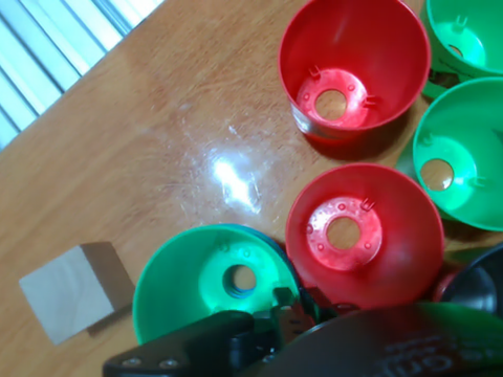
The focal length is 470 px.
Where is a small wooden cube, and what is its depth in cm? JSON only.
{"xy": [80, 288], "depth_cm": 30.0}
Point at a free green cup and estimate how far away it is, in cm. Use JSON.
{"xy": [203, 288], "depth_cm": 29.1}
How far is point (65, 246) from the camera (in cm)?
35.7
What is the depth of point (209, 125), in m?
0.348
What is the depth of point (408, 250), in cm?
27.9
